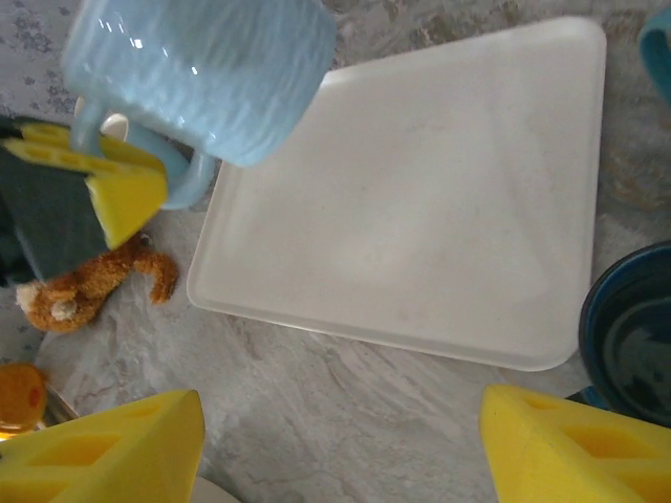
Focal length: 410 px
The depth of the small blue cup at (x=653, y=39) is 22 cm.
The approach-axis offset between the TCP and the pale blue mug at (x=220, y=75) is 10 cm.
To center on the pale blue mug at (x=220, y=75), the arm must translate left.
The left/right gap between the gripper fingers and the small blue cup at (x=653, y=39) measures 17 cm to the right.
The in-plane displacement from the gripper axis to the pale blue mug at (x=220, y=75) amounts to 4 cm to the left and 7 cm up.
